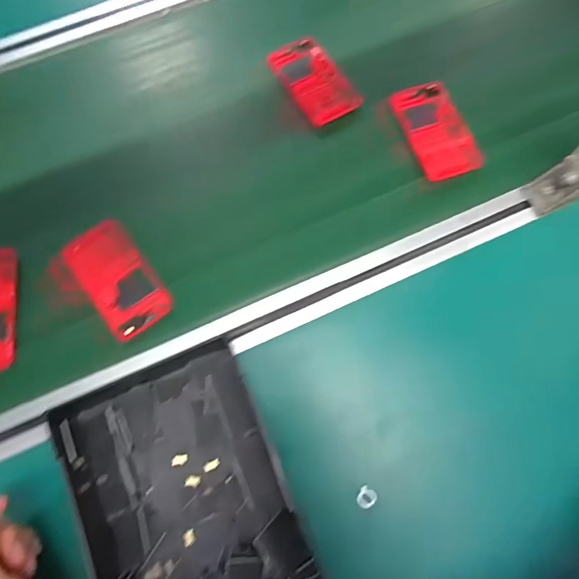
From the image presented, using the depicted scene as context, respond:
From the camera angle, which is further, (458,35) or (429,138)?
(458,35)

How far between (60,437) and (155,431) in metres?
0.075

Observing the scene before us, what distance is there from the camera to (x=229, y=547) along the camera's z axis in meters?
0.344

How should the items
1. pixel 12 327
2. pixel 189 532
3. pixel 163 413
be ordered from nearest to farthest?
pixel 189 532, pixel 163 413, pixel 12 327

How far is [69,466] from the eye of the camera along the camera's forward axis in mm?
348

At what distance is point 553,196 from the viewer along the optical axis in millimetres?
448

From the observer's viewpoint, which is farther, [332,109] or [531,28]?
[531,28]

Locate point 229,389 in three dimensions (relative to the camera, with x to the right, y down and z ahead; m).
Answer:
(-0.052, 0.087, 0.372)

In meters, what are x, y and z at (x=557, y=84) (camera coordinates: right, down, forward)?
(0.369, -0.282, 0.592)

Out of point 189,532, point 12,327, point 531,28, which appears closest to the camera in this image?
point 189,532

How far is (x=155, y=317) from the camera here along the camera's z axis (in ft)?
1.433

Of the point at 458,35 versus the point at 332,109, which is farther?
the point at 458,35

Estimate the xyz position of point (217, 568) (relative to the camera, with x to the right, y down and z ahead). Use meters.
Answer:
(-0.057, 0.220, 0.339)

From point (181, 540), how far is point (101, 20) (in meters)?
0.698

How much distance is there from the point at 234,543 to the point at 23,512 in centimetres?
19.0

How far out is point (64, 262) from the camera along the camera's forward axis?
17.34 inches

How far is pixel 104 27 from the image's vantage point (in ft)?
2.113

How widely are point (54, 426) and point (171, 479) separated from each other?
10.6 cm

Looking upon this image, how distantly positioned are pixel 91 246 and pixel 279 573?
13.76 inches

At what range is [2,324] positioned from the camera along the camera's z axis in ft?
1.380

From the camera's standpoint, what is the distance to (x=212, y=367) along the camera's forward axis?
38.3 centimetres

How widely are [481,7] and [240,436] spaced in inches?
27.01

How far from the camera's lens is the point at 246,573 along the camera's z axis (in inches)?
13.32
